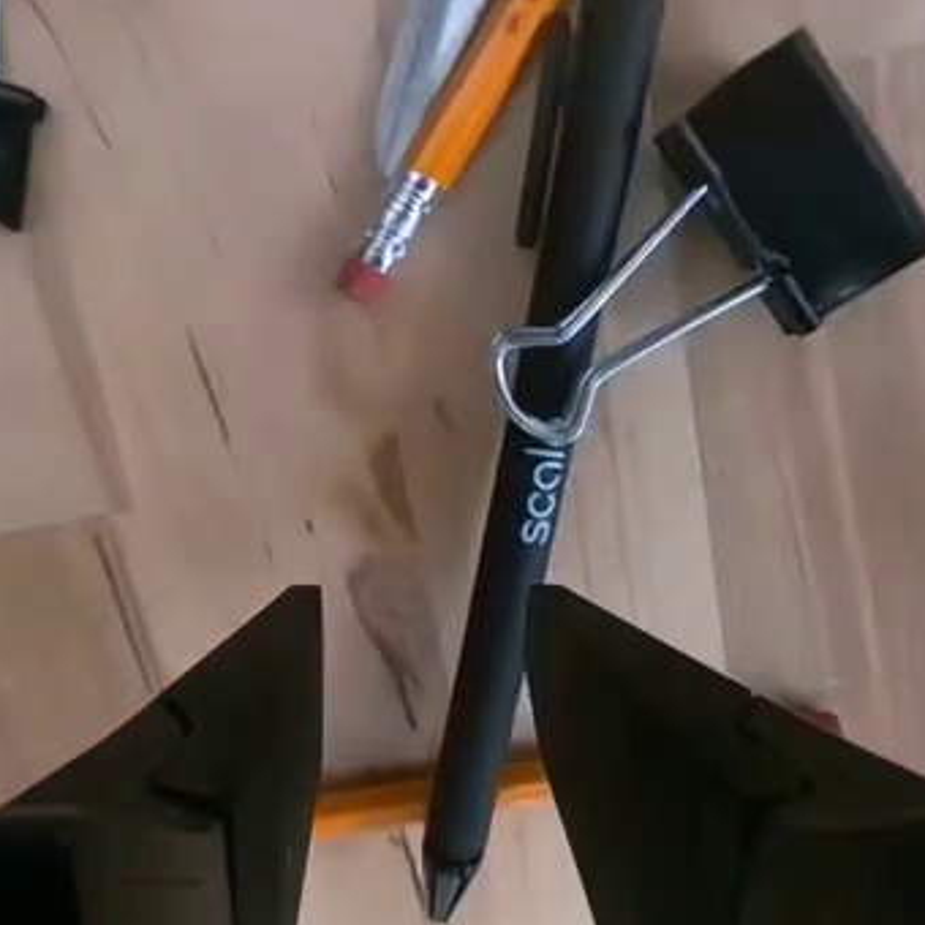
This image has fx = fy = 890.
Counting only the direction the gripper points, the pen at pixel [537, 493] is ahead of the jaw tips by 1.9 centimetres.
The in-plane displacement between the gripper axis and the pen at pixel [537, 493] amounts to 1.5 centimetres to the right and 0.8 centimetres up.
